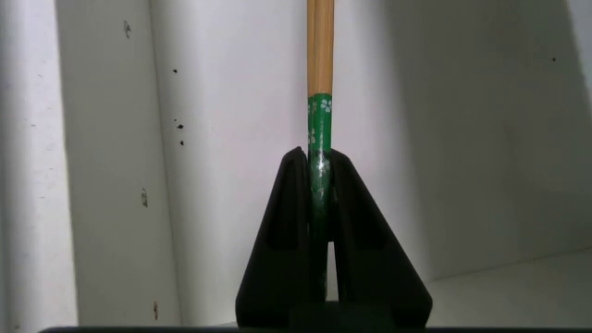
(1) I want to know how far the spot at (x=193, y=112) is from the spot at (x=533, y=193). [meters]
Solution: About 0.286 m apart.
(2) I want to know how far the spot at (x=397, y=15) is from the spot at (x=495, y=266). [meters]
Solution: About 0.224 m apart.
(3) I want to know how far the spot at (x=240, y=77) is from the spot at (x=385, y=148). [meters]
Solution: About 0.127 m apart.
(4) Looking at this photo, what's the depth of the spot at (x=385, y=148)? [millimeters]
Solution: It's roughly 242 mm from the lens.
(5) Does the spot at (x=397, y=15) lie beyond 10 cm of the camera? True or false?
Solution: true
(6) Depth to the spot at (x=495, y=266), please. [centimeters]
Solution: Roughly 24.3 cm.
